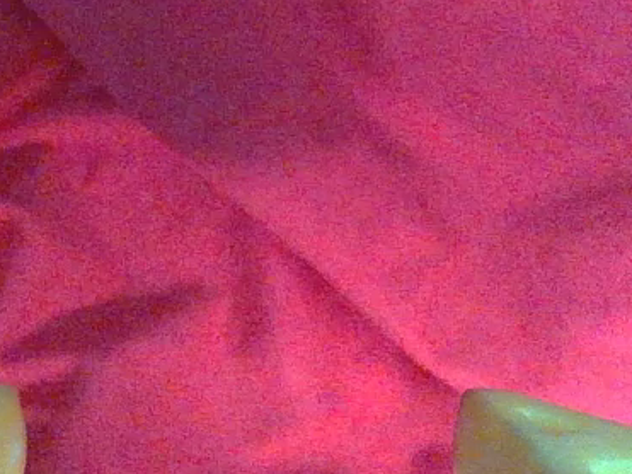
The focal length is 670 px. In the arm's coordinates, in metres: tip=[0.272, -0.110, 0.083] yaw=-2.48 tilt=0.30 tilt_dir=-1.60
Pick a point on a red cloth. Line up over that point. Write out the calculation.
Red cloth: pixel (249, 116)
Where the gripper would land: (184, 256)
Offset right in the image ≈ 0.014 m
Offset up in the image ≈ 0.033 m
Image right, in the arm's axes = (cos(yaw), sin(yaw)) = (cos(-2.48), sin(-2.48)) = (-0.789, -0.614)
Image up, in the arm's axes = (-sin(yaw), cos(yaw)) = (0.614, -0.789)
Move = offset right × image right + offset up × image up = 0.014 × (-0.789, -0.614) + 0.033 × (0.614, -0.789) = (0.009, -0.035) m
Goal = tip + move = (0.272, -0.110) + (0.009, -0.035) = (0.281, -0.145) m
Distance to move = √(0.009² + (-0.035)²) = 0.036 m
Lined up before moving (within 0.02 m)? 0.036 ≥ 0.02, so no
